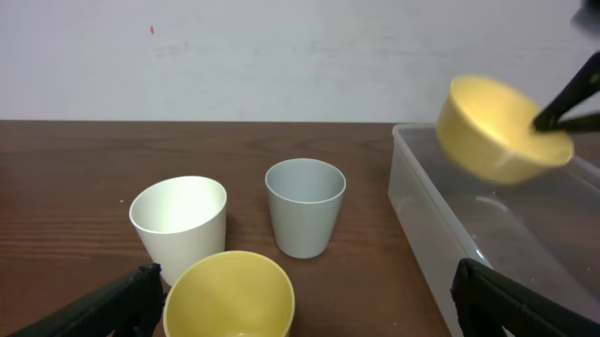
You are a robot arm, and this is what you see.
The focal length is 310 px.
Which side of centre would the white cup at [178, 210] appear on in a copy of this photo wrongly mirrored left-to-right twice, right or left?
Left.

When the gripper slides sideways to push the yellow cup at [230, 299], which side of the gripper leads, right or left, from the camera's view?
Left.

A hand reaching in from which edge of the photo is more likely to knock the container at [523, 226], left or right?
Right.

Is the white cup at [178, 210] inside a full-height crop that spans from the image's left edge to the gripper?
Yes.

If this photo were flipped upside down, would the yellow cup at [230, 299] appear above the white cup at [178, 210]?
Yes.

